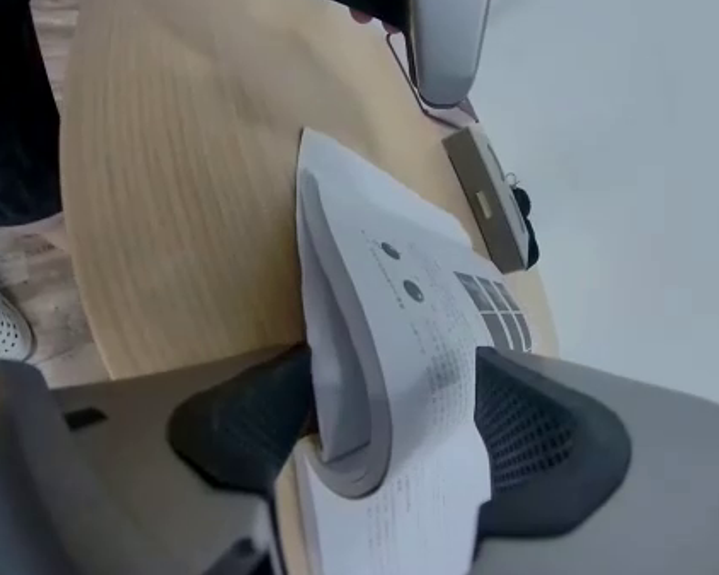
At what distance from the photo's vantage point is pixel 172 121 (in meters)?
0.09

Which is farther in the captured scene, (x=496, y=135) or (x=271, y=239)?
(x=496, y=135)

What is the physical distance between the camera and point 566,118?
563 mm

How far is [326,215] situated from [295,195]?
0.03 meters

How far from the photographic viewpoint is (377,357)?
9.1 cm

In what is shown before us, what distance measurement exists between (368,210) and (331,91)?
11.9cm

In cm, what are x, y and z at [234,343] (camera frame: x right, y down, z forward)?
(-5.2, 2.4, 10.5)

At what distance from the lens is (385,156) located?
8.43 inches

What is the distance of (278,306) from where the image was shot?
123mm

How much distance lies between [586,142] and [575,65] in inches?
10.78

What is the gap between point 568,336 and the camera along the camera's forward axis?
2.828ft

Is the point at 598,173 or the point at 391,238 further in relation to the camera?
the point at 598,173

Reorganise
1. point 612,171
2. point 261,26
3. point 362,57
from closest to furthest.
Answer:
point 261,26
point 362,57
point 612,171

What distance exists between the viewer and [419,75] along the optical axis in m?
0.08

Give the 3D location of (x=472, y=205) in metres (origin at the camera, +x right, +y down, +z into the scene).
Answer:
(0.172, -0.120, 0.351)

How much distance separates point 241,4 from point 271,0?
0.04 m

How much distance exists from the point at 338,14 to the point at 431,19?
289mm

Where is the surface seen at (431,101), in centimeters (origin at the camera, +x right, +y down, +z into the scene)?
(3.1, -8.2, 9.2)

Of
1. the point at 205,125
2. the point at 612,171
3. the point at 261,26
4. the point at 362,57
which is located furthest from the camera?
the point at 612,171

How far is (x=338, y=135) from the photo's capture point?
0.567 feet

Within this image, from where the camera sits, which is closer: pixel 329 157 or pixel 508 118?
pixel 329 157

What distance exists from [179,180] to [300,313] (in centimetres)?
8.3

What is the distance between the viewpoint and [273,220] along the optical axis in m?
0.13
